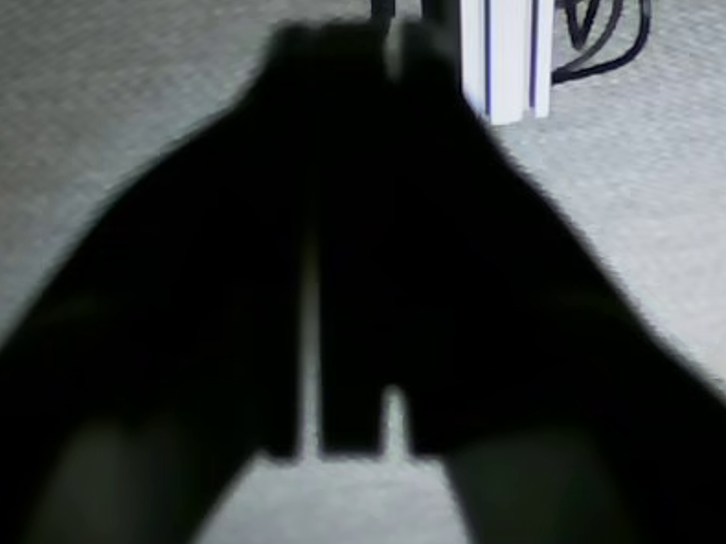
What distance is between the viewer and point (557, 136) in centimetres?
78.1

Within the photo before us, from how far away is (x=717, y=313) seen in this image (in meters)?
0.961

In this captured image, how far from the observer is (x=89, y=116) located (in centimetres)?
69.9

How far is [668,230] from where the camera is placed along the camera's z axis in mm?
871

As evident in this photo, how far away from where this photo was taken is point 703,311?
0.958 metres

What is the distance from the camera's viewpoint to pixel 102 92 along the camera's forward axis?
2.246 ft

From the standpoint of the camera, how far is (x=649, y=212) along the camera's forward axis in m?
0.853

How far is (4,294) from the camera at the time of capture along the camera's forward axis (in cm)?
82.3
